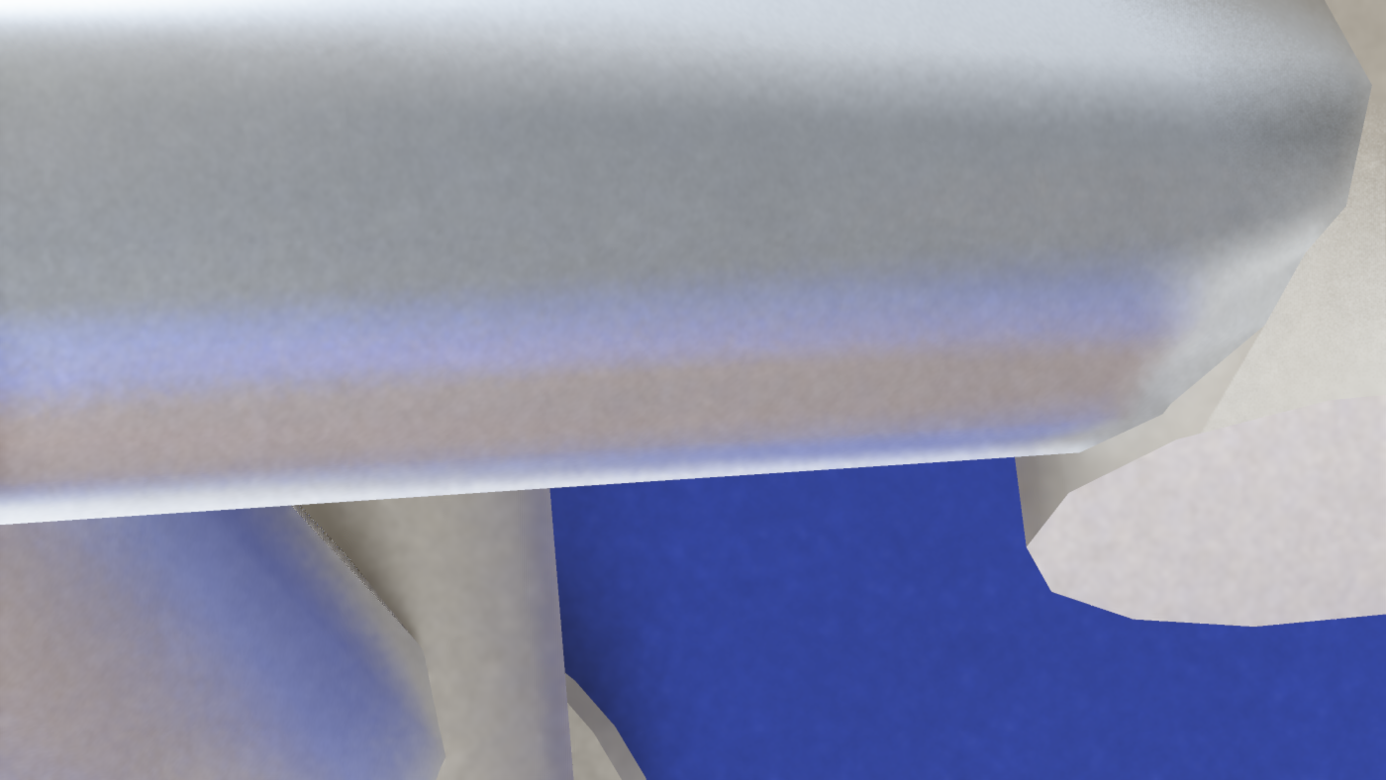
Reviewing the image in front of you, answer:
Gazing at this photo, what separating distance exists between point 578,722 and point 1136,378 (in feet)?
0.62

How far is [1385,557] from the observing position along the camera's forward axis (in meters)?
0.53

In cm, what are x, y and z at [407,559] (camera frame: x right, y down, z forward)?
(-4.0, 2.4, 54.7)

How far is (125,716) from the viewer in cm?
44.1

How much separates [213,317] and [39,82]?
30 mm

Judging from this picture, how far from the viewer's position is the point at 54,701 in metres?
0.43

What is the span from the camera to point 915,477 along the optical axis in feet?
2.27

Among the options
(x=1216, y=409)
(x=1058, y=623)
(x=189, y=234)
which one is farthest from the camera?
(x=1058, y=623)

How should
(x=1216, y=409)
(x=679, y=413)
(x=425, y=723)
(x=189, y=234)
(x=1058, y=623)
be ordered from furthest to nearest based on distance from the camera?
1. (x=1058, y=623)
2. (x=425, y=723)
3. (x=1216, y=409)
4. (x=679, y=413)
5. (x=189, y=234)

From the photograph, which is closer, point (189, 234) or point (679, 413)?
point (189, 234)

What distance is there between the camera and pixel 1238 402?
1.577 ft

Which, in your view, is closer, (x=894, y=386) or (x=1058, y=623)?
(x=894, y=386)

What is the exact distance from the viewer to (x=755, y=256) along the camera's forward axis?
420mm

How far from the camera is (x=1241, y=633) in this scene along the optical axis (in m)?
0.68

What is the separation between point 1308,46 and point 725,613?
0.22m

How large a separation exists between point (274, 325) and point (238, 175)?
0.02 m

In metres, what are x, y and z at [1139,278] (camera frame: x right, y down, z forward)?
(0.053, -0.013, 0.463)

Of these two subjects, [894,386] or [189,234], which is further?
[894,386]

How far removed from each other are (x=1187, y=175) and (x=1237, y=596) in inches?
3.76

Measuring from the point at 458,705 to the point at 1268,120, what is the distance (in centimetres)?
14.4

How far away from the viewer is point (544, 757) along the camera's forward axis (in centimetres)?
55.8

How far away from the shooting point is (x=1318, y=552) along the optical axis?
1.733 feet

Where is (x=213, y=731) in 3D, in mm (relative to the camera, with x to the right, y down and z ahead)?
(-56, 40, 461)
